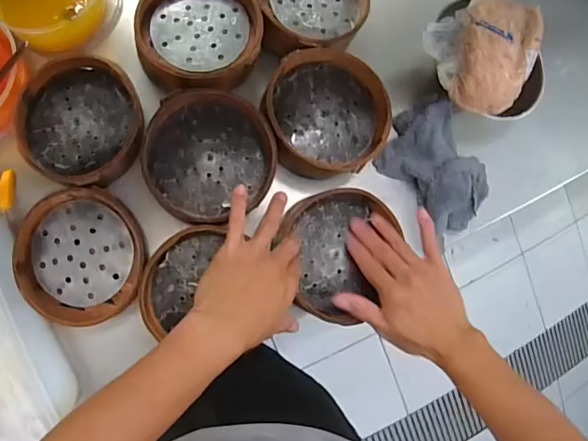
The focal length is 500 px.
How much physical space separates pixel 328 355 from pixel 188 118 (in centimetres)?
107.0

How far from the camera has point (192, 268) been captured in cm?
52.6

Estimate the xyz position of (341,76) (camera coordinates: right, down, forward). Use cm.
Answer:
(5.9, -17.3, 58.4)

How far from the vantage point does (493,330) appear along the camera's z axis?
153.4 cm

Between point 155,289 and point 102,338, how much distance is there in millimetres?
87

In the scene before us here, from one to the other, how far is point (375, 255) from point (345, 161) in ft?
0.38

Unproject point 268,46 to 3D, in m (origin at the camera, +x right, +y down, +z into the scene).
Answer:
(-0.029, -0.220, 0.606)

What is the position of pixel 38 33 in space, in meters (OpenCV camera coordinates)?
(-0.278, -0.215, 0.477)

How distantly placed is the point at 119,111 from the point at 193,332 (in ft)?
0.91

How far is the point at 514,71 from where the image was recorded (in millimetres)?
562

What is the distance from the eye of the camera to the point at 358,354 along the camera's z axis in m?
1.48

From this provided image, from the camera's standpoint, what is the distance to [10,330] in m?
0.47

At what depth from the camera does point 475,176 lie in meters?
0.60

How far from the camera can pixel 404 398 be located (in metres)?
1.44

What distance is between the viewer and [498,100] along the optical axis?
0.56m

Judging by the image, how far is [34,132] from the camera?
0.50 m
